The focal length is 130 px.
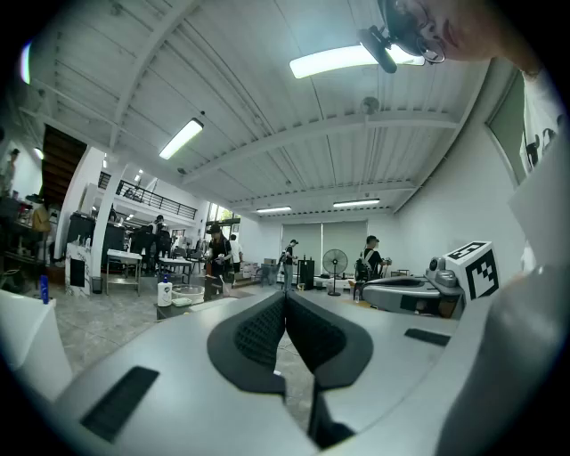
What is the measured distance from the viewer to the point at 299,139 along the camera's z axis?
183.1cm

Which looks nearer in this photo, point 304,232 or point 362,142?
point 362,142

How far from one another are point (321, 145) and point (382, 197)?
3.015 m

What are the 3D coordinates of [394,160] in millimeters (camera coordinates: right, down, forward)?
(2321, -1349, 2195)

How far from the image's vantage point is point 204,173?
9.035ft

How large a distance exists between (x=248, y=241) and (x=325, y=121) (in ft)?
18.115

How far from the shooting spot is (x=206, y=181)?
3543 mm

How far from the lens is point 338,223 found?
5.256 m

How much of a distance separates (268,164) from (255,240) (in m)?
3.939

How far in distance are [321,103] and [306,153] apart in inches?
40.93

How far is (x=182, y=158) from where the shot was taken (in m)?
2.491

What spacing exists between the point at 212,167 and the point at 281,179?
5.499 ft

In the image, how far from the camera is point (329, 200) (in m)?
4.356

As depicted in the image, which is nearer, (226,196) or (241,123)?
(241,123)

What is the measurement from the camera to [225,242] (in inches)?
94.56

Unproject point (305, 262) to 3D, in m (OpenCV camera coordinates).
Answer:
(0.791, 1.385, 4.904)

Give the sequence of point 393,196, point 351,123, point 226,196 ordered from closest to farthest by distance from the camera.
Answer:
1. point 351,123
2. point 393,196
3. point 226,196

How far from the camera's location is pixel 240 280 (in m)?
4.814

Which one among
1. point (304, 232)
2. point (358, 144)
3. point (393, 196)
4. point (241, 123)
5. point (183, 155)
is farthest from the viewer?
point (304, 232)

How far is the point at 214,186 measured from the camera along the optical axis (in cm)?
386.1

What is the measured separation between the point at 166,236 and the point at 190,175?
1752mm

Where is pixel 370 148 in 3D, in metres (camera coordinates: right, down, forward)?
(1.580, -1.413, 2.036)

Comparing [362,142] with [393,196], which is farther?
[393,196]
